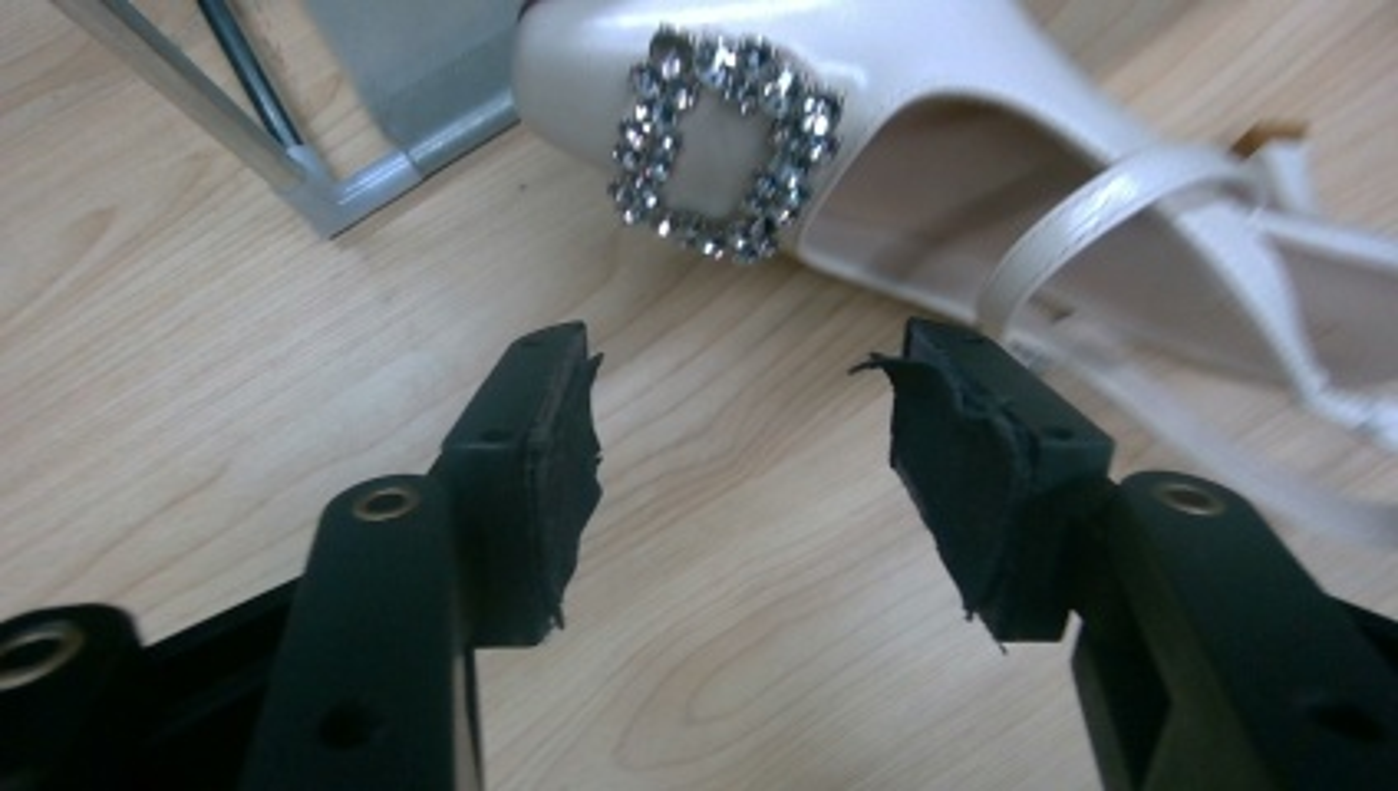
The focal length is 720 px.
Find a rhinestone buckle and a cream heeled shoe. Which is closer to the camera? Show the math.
Rhinestone buckle: at (740, 70), depth: about 12.7 cm
Cream heeled shoe: at (1152, 232), depth: about 15.0 cm
Comparison: 12.7 < 15.0
Closer to the camera: rhinestone buckle
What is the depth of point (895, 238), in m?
0.208
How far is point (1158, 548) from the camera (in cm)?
6.6
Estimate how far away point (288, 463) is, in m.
0.208
